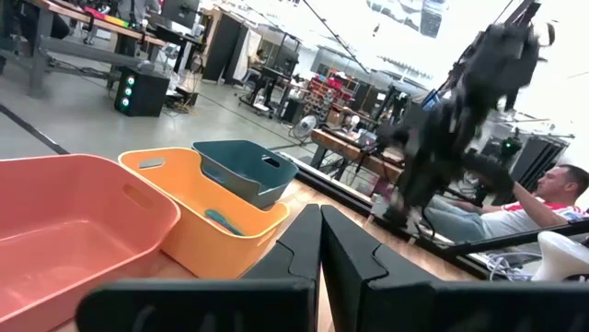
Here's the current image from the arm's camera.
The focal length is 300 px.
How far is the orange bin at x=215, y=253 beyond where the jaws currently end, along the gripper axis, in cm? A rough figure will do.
17 centimeters.
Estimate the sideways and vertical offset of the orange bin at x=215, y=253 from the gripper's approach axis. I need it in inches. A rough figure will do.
4 inches left, then 5 inches down.
